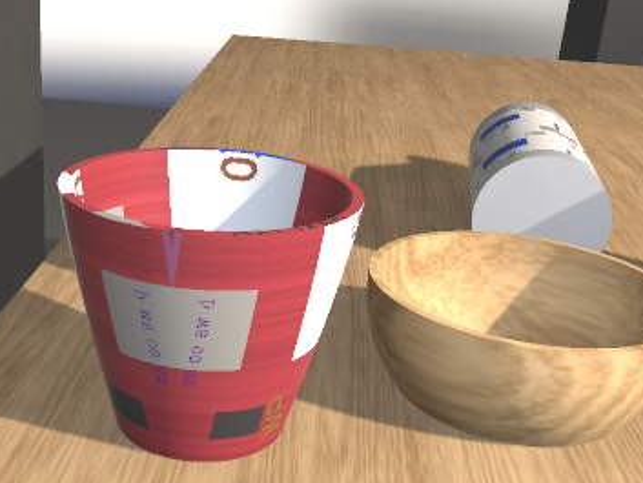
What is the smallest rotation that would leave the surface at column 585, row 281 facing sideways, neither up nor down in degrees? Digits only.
8
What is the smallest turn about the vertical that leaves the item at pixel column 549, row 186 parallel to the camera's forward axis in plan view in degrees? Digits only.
6
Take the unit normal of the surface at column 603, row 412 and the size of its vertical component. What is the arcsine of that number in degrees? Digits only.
19
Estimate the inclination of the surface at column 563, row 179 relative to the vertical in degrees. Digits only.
0
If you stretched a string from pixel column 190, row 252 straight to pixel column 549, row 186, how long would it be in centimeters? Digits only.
26.3
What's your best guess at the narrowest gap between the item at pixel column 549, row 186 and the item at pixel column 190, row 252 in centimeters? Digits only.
16.1
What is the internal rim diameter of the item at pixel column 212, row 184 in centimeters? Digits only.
9.2
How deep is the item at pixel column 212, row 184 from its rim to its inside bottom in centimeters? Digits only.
8.3
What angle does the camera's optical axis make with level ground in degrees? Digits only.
19
